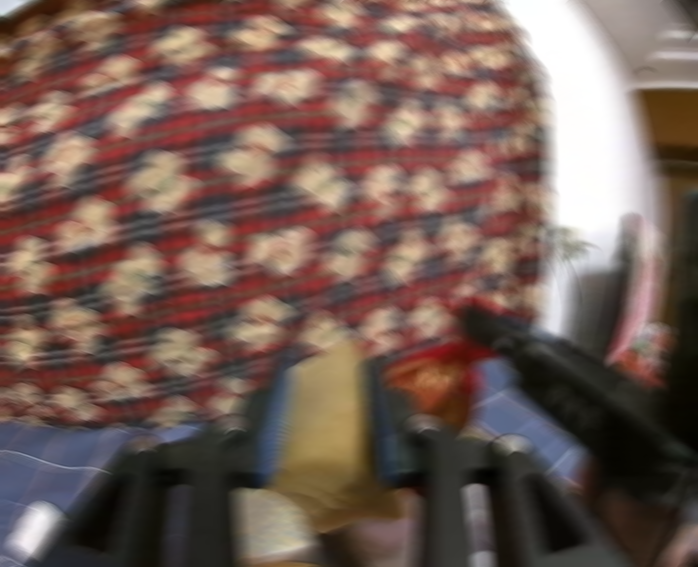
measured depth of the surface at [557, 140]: 61.4 cm.
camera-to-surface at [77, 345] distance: 24.8 cm.
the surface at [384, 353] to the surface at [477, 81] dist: 54.8 cm.
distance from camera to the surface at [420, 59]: 38.3 cm.
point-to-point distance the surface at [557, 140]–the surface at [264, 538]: 99.4 cm.
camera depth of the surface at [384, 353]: 47.0 cm.
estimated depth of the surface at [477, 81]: 45.1 cm.
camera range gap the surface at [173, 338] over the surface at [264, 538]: 15.3 cm.
